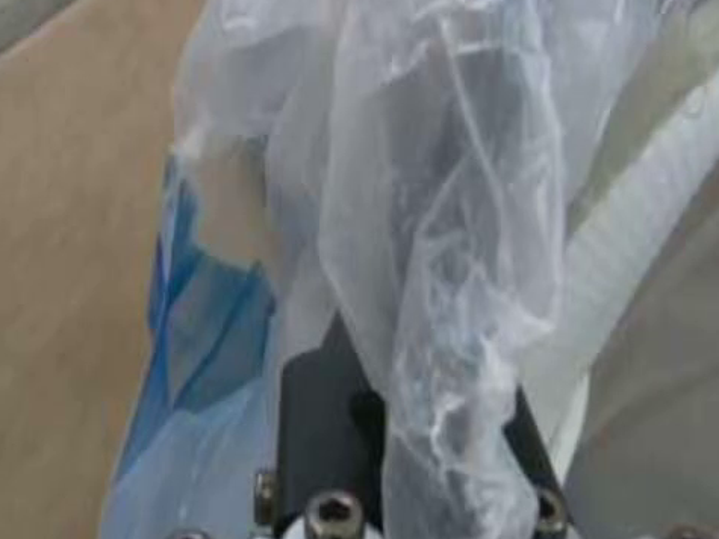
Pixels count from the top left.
For this image, determine the depth of the point at x=80, y=507. Give it in cm. Digits only. -> 41.4
how far away is the point at x=79, y=306 from the point at x=80, y=507
Give it in cm. Digits only. -> 10.6
distance from camera to the point at x=50, y=165 in cm? Digits only. -> 51.6
Give the depth of the point at x=49, y=495 relative to the camera. Give it in cm. Digits only. -> 41.1
Now find how far the point at x=50, y=165 is from the point at x=49, y=495. Give it in cm. Digits only. -> 19.0
How far does the camera sit from the point at x=5, y=288 in cm? Digits only. -> 46.3
distance from the point at x=93, y=332 to the point at x=100, y=277 in cm? Digits only. -> 3.3
